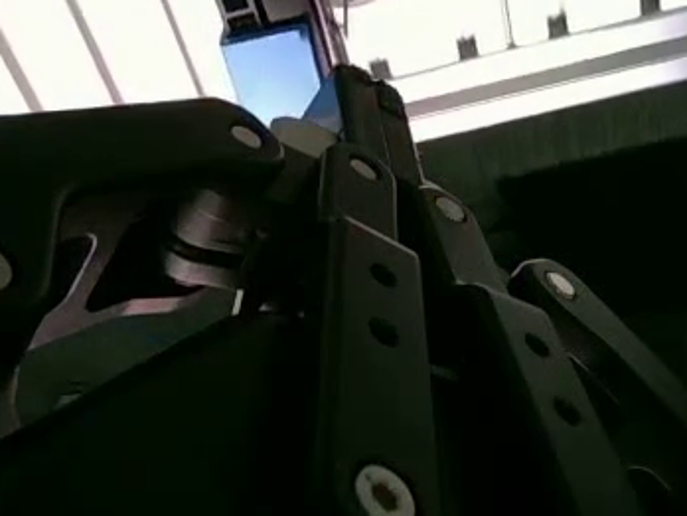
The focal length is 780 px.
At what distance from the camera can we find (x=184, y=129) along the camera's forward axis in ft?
0.346

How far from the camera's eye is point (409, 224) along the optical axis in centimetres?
12.3

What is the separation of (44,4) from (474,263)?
27.9 cm

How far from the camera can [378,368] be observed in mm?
80

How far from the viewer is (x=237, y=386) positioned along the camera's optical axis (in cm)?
8.0

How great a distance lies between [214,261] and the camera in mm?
111

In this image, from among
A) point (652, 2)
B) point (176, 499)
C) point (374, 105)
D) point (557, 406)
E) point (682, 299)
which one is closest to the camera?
point (176, 499)

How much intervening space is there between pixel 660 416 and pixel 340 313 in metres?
0.049

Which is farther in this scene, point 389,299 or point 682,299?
point 682,299

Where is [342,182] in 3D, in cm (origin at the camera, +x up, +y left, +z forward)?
(1.1, 0.0, 11.3)

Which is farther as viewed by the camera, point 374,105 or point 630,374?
point 374,105

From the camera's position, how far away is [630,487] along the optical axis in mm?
82

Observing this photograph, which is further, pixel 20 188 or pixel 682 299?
pixel 682 299

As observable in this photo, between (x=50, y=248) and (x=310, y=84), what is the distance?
10.8 cm

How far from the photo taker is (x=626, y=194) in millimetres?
1273

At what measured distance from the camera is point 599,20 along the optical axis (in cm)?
33.6

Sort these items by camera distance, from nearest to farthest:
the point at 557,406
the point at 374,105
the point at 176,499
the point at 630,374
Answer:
the point at 176,499 < the point at 557,406 < the point at 630,374 < the point at 374,105

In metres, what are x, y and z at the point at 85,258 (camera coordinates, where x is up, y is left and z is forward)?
(0.000, 0.033, 0.098)

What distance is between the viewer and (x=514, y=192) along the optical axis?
137.3cm

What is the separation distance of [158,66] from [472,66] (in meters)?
0.142

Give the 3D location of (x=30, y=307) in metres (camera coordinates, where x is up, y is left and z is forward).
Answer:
(-0.005, 0.029, 0.073)

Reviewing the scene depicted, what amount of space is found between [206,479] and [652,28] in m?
0.329
